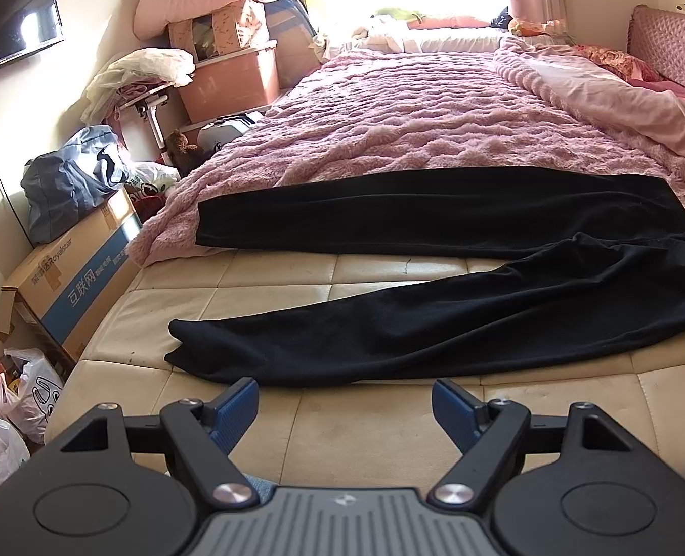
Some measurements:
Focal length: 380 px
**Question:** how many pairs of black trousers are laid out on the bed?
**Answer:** there is one pair of black trousers.

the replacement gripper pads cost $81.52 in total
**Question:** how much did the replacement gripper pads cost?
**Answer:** the replacement gripper pads cost $81.52.

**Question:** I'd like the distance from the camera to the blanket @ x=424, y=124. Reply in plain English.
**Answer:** That's 84.9 cm.

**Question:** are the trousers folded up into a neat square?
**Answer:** no, they're spread out

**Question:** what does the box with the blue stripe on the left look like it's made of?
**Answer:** it looks like it's made of cardboard.

